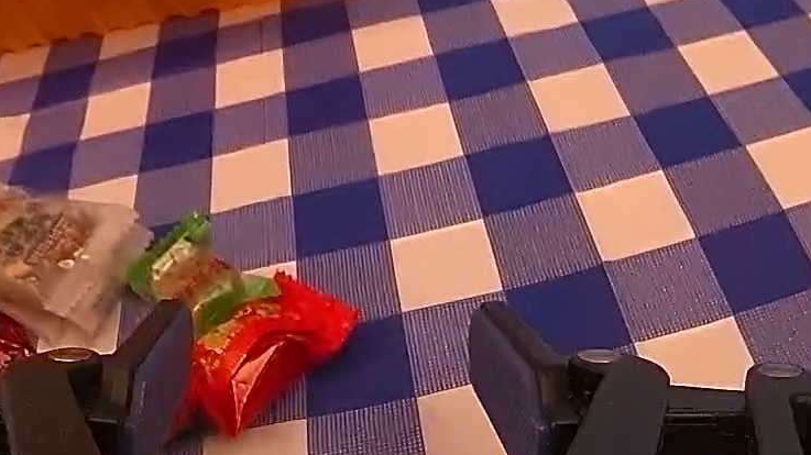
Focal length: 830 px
Input: Measured horizontally, which side edge of the photo is a longer distance from the blue-and-white checked cloth at <609, 63>: right or left?
Output: Left
Input: To turn away from the red date-candy packet at <273, 341>, should the wrist camera pan right or left?
Output: Right
